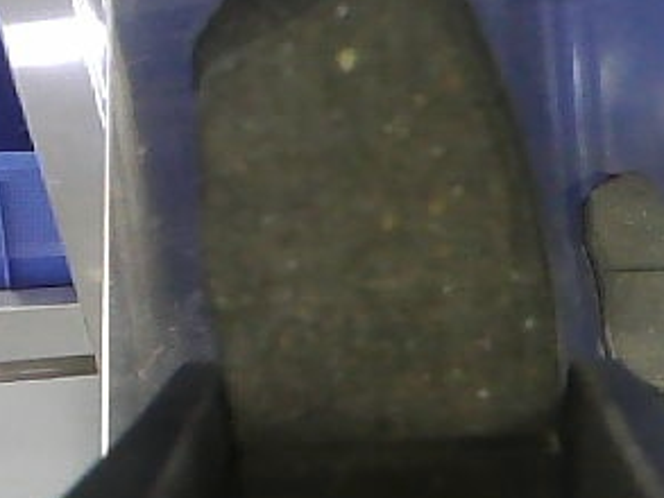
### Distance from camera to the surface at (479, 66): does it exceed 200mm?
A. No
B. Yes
A

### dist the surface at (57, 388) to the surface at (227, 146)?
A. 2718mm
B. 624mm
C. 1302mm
C

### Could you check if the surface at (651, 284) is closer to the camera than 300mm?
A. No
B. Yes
A

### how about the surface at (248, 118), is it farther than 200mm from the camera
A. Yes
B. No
B

